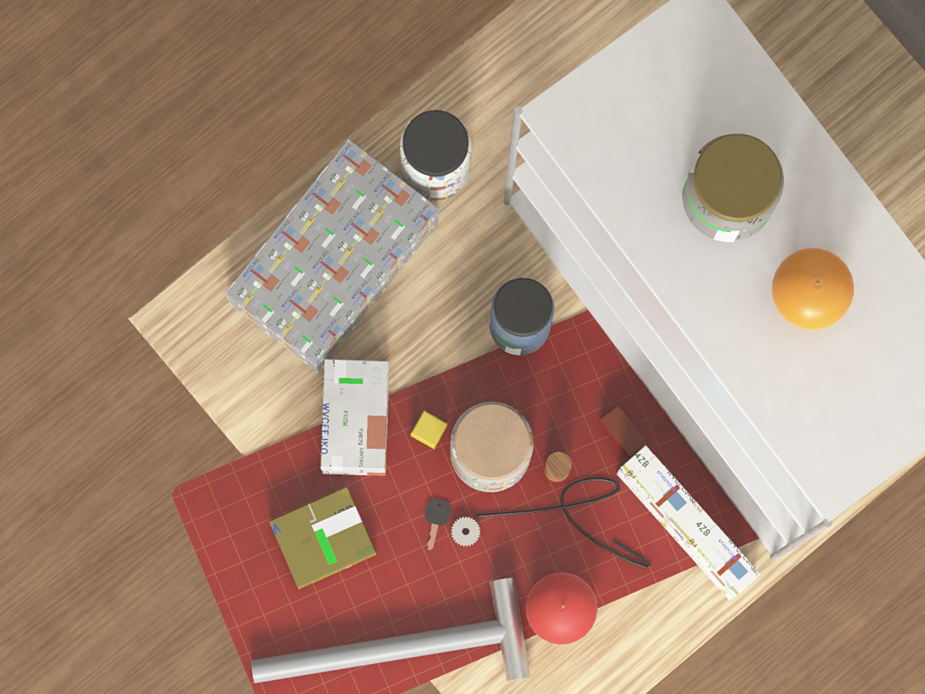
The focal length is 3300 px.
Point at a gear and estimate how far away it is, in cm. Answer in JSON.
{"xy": [463, 525], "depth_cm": 363.5}
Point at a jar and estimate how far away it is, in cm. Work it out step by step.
Pixel: (732, 187)
Edges: (691, 166), (774, 208)
Size in the image = √((774 − 691)² + (208 − 166)²) = 93 px
Actual size ≈ 8.6 cm
Depth = focal length × actual size ÷ size in the image = 3300 × 8.6 ÷ 93 = 305.2 cm
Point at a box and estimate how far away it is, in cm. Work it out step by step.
Pixel: (333, 255)
Edges: (270, 335), (396, 176)
Size in the image = √((396 − 270)² + (335 − 176)²) = 203 px
Actual size ≈ 22.1 cm
Depth = focal length × actual size ÷ size in the image = 3300 × 22.1 ÷ 203 = 359.3 cm
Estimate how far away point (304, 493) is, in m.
3.647
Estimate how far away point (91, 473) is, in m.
4.460
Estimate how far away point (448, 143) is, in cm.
354.9
